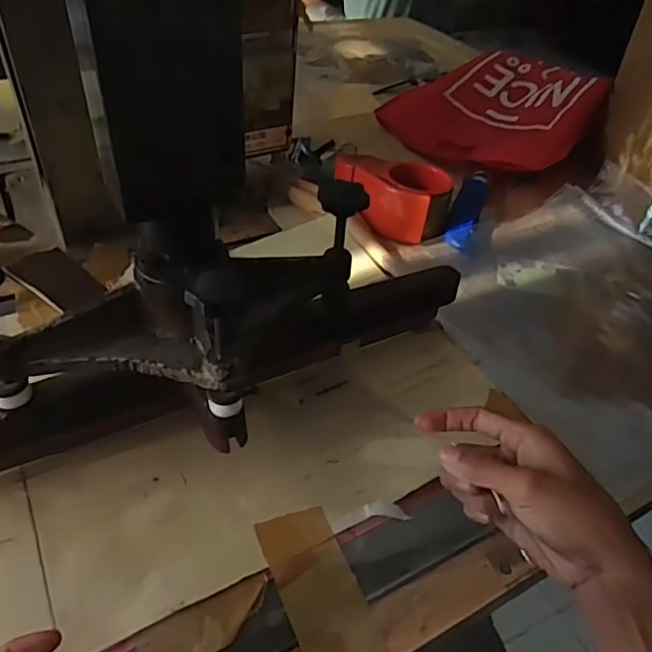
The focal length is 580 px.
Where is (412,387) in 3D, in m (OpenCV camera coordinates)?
(0.072, 0.051, 0.480)

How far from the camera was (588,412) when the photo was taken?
0.49 meters

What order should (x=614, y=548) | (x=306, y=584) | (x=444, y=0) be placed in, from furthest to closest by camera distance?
(x=444, y=0) > (x=306, y=584) > (x=614, y=548)

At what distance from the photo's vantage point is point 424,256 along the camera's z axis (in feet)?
2.05

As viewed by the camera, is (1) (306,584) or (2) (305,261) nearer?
(1) (306,584)

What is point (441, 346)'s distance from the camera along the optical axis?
53.8cm

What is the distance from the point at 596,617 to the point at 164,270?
1.014 feet

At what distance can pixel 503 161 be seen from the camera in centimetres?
74.4

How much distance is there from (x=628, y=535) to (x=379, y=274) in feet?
1.19

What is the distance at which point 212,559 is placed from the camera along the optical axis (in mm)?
371

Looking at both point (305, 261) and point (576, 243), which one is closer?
point (305, 261)

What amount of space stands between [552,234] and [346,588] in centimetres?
49.4

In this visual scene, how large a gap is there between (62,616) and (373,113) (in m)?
0.76

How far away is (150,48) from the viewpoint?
0.857 feet

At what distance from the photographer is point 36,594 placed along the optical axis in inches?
13.69

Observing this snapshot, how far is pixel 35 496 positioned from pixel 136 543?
3.20 inches

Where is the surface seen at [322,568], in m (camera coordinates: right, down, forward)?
(-0.002, 0.157, 0.371)

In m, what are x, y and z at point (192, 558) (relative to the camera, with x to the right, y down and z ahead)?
(-0.086, 0.150, 0.371)

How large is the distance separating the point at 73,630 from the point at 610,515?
0.31 metres

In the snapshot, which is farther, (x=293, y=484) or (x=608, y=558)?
(x=293, y=484)

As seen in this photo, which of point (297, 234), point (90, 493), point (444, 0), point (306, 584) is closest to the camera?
point (306, 584)

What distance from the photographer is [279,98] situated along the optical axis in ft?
2.00

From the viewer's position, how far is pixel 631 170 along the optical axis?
672 mm
